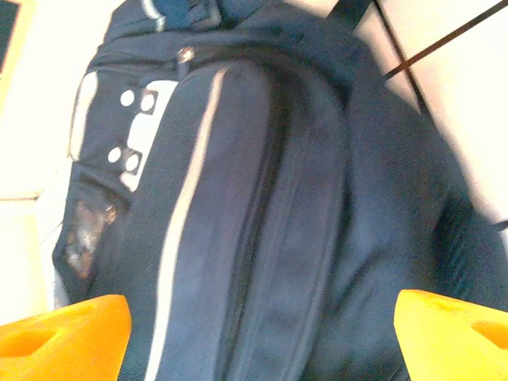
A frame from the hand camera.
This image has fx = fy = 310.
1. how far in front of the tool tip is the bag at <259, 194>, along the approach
8.1 centimeters
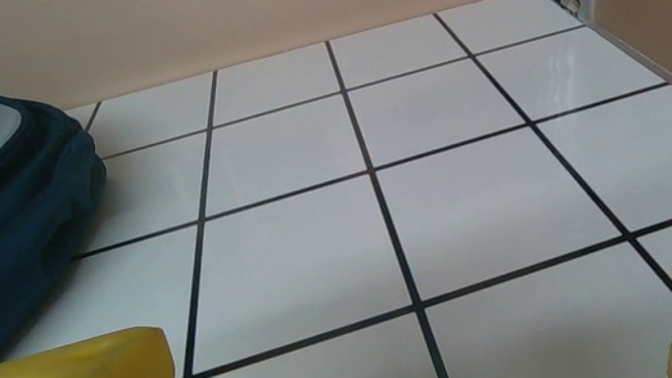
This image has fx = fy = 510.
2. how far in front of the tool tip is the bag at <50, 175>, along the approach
17.3 centimeters
